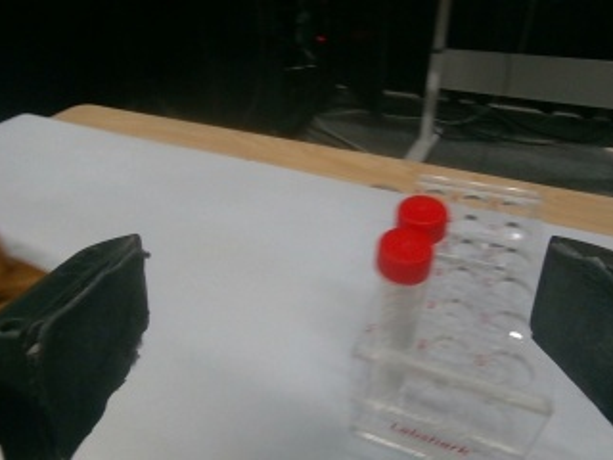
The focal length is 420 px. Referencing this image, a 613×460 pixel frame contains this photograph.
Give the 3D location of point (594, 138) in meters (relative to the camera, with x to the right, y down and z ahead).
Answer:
(1.189, -0.376, 1.736)

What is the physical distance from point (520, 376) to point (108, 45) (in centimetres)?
168.2

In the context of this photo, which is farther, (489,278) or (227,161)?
(227,161)

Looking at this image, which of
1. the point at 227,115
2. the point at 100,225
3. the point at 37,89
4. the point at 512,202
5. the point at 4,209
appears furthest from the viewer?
the point at 227,115

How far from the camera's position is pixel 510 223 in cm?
25.2

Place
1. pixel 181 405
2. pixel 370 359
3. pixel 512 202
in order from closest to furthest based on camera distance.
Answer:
pixel 370 359, pixel 181 405, pixel 512 202

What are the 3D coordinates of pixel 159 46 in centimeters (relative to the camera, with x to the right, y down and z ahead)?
(-54.3, -67.8, 152.0)

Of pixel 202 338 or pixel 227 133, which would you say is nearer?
pixel 202 338

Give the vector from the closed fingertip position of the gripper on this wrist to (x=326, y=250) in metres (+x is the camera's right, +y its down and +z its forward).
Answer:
(0.010, 0.010, 0.230)

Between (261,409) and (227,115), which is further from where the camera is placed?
(227,115)

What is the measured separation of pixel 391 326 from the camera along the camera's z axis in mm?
174

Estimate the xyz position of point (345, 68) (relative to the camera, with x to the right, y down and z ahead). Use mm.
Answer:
(188, -782, 2012)

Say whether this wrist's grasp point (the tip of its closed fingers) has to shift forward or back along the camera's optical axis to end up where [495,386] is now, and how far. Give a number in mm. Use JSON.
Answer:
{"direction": "forward", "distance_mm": 53}

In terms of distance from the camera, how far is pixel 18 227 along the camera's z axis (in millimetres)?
387

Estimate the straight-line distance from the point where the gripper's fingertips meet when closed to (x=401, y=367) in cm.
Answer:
9.1

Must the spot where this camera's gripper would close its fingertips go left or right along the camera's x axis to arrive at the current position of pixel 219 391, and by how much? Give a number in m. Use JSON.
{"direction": "left", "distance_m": 0.058}

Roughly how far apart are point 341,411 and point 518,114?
6.771 feet

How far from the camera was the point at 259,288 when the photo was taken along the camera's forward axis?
31.2cm

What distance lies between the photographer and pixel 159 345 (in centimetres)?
27.4

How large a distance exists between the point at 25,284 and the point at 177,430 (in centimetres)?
17.1

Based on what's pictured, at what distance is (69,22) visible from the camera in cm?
134.1

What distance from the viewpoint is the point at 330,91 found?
7.008ft

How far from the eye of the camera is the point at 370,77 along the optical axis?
5.587 feet

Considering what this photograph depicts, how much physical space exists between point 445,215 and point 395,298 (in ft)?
0.126

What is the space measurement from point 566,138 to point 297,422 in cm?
192.7

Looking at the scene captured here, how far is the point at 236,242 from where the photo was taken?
1.163 feet

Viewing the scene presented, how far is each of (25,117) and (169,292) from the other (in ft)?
1.538
